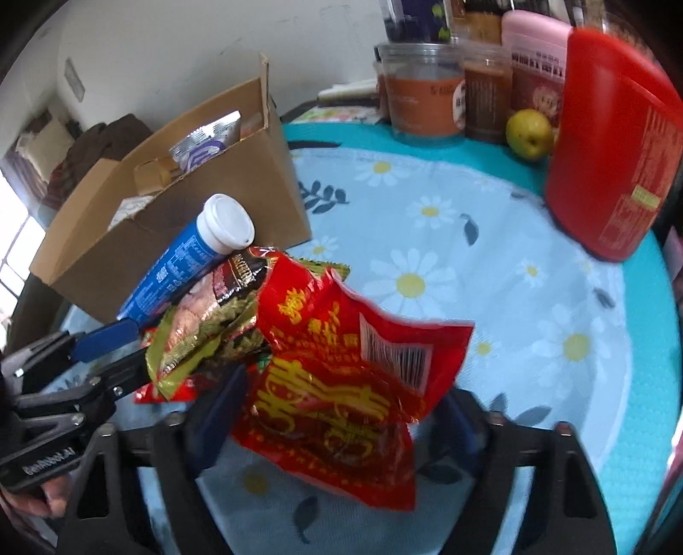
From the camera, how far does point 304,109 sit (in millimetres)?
392

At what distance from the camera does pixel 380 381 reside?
0.308 feet

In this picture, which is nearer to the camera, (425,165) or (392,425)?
(392,425)

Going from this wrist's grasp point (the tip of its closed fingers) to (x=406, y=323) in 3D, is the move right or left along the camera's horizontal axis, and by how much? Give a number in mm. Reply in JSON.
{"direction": "right", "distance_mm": 18}

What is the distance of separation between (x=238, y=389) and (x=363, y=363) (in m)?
0.051

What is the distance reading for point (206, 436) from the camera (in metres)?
0.066

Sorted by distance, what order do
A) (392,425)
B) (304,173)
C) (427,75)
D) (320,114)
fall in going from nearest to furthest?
(392,425) < (427,75) < (304,173) < (320,114)

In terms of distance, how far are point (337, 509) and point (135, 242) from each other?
7.25 inches

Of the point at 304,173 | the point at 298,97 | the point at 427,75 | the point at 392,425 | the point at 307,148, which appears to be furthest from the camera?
the point at 298,97

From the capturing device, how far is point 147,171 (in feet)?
0.677

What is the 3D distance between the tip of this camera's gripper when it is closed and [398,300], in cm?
4.5

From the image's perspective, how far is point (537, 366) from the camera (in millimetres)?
99

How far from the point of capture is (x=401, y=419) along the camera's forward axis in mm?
91

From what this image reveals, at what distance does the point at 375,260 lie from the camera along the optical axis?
6.14 inches

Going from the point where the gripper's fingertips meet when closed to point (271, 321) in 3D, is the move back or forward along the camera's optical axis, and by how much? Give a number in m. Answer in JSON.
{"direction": "back", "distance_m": 0.020}

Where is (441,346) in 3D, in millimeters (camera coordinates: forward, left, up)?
(71, -30, -16)

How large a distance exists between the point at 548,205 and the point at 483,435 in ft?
0.598

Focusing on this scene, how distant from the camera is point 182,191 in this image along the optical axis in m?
0.114

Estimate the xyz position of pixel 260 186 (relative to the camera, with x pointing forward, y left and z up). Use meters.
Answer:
(0.134, 0.043, 0.058)

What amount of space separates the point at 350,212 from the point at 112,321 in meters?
0.241

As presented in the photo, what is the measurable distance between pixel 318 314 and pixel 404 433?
6.0 cm

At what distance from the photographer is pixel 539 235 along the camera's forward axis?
13.8 cm

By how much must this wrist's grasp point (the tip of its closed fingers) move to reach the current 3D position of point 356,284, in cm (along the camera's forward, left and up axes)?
(2.0, -1.0, 4.0)

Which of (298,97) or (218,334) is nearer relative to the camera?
(218,334)

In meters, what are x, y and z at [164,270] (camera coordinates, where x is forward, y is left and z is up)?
(0.129, 0.100, 0.012)

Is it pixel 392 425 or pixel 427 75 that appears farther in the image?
pixel 427 75

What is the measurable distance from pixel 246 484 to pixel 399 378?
97 mm
